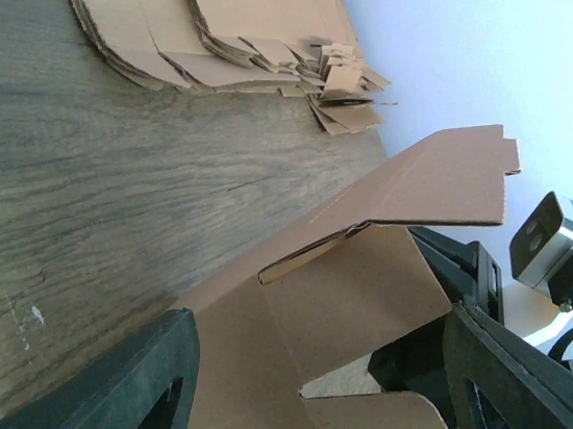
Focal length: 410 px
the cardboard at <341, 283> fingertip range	3 centimetres
